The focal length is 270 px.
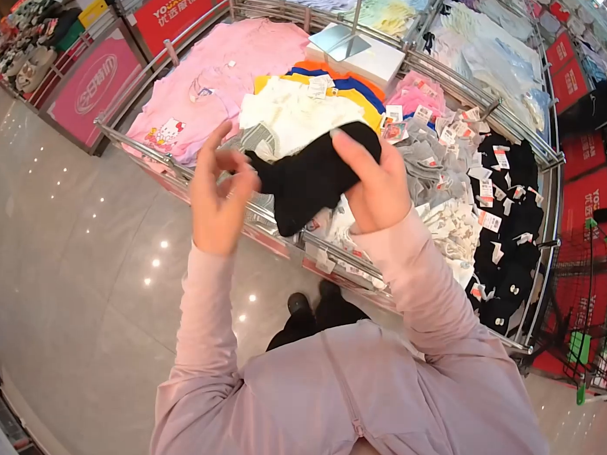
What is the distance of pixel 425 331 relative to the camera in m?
0.292

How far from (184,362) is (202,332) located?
2.47 inches

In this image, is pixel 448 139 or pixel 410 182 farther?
pixel 448 139

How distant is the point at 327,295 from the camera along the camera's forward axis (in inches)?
53.31

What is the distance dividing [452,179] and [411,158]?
156 mm

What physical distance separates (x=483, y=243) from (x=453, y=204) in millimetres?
160

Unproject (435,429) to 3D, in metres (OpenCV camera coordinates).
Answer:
(0.118, 0.184, 0.169)

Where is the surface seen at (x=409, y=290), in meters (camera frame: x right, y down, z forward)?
(0.116, 0.068, 0.272)

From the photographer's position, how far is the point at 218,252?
25.9 centimetres

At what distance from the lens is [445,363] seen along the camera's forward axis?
0.889 ft

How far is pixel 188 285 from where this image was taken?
28.1 centimetres

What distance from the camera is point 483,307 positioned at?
0.630m

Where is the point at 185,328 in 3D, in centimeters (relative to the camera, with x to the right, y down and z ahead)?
(-15.1, 12.5, 29.6)

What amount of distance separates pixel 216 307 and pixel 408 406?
0.770ft

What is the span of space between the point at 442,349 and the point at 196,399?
12.40 inches

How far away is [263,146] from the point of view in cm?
69.5

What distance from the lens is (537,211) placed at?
688mm

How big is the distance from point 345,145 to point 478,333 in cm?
28.9

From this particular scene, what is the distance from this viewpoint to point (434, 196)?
67.4cm
